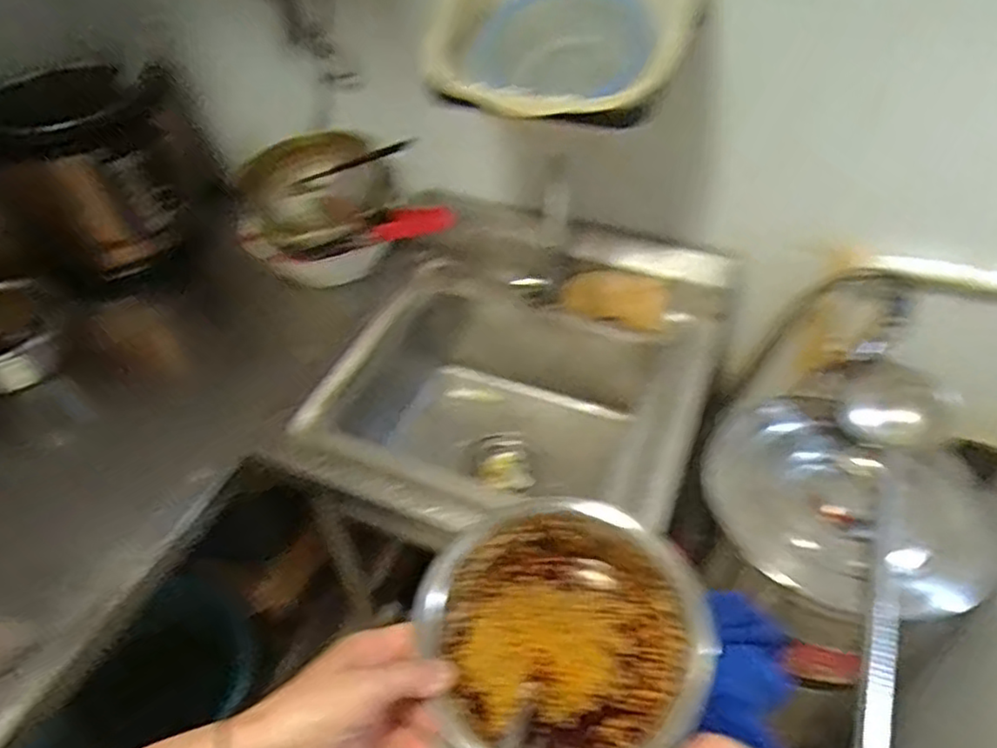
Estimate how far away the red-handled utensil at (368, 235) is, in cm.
100.3
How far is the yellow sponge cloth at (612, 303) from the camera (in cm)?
101.7
